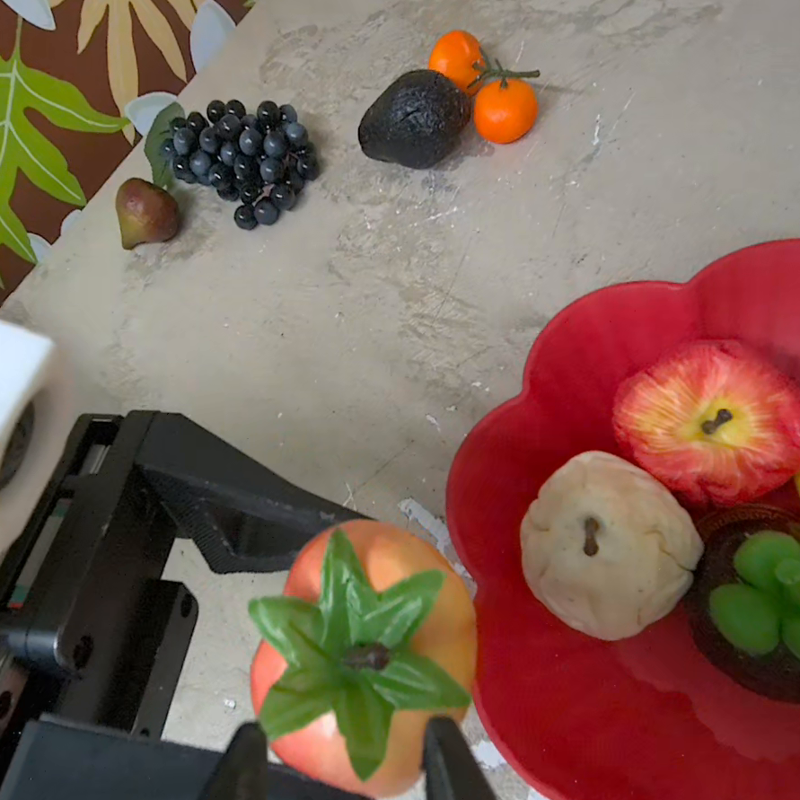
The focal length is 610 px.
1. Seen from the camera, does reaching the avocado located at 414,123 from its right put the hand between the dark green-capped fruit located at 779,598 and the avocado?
Yes.
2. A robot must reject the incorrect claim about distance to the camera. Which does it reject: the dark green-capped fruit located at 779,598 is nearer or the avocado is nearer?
The avocado is nearer.
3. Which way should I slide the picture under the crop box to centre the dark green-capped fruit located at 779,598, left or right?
Left.
